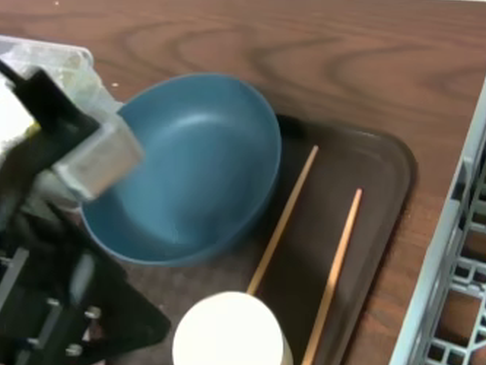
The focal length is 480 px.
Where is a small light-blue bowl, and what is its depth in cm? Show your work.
Location: (183, 206)
Edge pixels: (153, 263), (224, 76)
Apparent size = sqrt((224 - 153)**2 + (263 - 76)**2) = 200 px
Real size ~ 19.3 cm
Distance = focal length * real size / apparent size = 480 * 19.3 / 200 = 46.3 cm
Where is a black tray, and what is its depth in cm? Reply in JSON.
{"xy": [365, 161], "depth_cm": 43.4}
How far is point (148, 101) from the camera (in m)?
0.482
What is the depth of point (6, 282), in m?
0.205
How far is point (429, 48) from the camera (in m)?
0.465
